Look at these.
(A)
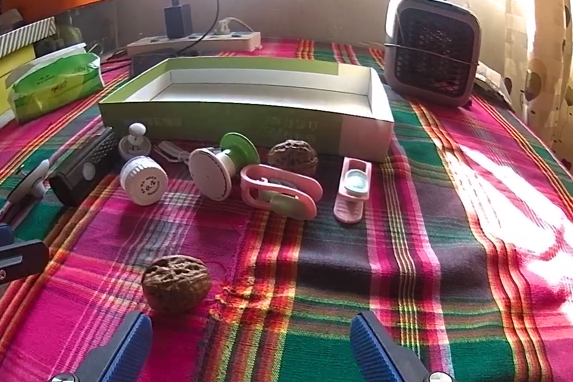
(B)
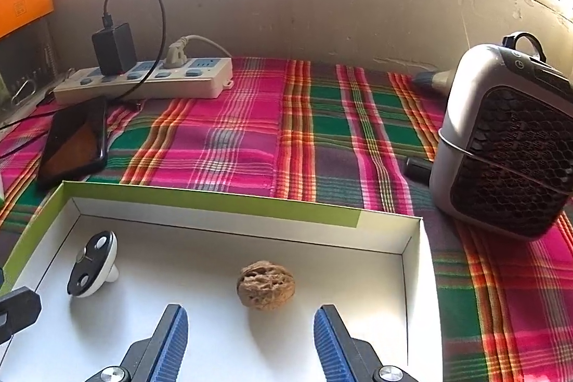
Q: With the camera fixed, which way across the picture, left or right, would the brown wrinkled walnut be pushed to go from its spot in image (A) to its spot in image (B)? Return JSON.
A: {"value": "right"}
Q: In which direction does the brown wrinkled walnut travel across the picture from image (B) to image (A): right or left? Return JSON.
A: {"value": "left"}
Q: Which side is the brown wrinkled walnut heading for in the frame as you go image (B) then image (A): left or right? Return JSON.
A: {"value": "left"}
